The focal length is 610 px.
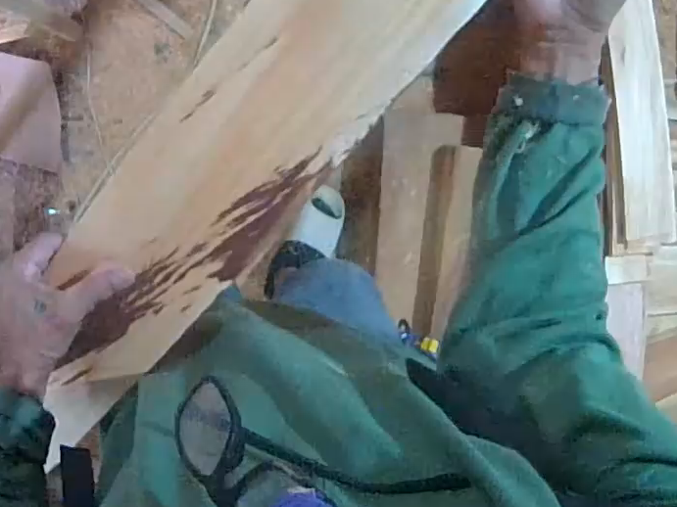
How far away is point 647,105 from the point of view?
3.230 ft

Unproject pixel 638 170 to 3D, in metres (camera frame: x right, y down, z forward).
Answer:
(0.548, -0.130, 1.000)

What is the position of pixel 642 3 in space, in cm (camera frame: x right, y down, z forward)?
(58.3, -44.2, 96.1)

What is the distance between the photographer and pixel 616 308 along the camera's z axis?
1.092 m

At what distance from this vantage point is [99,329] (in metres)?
0.480

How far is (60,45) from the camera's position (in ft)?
3.860

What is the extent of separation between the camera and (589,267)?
1.250 ft

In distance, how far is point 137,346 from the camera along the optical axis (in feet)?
1.581

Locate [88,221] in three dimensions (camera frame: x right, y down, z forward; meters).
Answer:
(-0.205, -0.020, 0.468)

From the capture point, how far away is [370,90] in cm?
40.7

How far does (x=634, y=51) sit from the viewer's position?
976 mm

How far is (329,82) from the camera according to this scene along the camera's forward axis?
0.412 metres

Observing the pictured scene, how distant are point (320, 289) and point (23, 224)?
0.774 m
